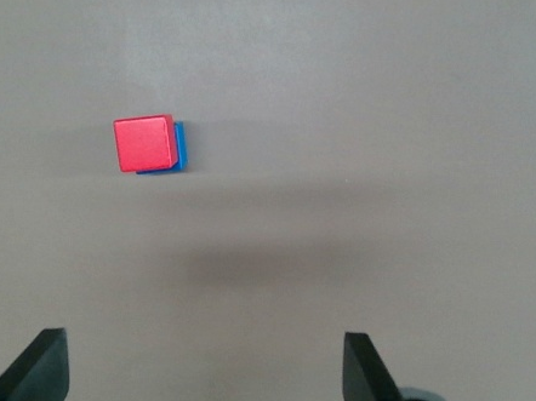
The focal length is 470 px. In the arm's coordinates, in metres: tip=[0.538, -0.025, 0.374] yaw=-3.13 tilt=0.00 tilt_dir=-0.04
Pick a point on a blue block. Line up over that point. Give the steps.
Blue block: at (180, 144)
Spot straight below the gripper: (229, 185)
Error right in the picture ≈ -0.049 m
Error up in the picture ≈ 0.051 m
Picture right, in the arm's axes = (cos(yaw), sin(yaw)) = (cos(-3.13), sin(-3.13)) = (-1.000, -0.012)
Picture up, in the arm's axes = (-sin(yaw), cos(yaw)) = (0.012, -1.000)
Move = error right × picture right + error up × picture up = -0.049 × (-1.000, -0.012) + 0.051 × (0.012, -1.000) = (0.050, -0.050) m
Goal = tip + move = (0.538, -0.025) + (0.050, -0.050) = (0.588, -0.075) m
Length of the move = √(0.050² + (-0.050)²) = 0.071 m
Already lined up (within 0.02 m)? 0.071 ≥ 0.02, so no
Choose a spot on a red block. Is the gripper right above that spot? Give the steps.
Red block: at (147, 148)
Spot straight below the gripper: (229, 185)
Error right in the picture ≈ -0.072 m
Error up in the picture ≈ 0.051 m
Picture right, in the arm's axes = (cos(yaw), sin(yaw)) = (cos(-3.13), sin(-3.13)) = (-1.000, -0.012)
Picture up, in the arm's axes = (-sin(yaw), cos(yaw)) = (0.012, -1.000)
Move = error right × picture right + error up × picture up = -0.072 × (-1.000, -0.012) + 0.051 × (0.012, -1.000) = (0.073, -0.050) m
Goal = tip + move = (0.538, -0.025) + (0.073, -0.050) = (0.611, -0.075) m
Length of the move = √(0.073² + (-0.050)²) = 0.088 m
Lined up (within 0.02 m)? 0.088 ≥ 0.02, so no
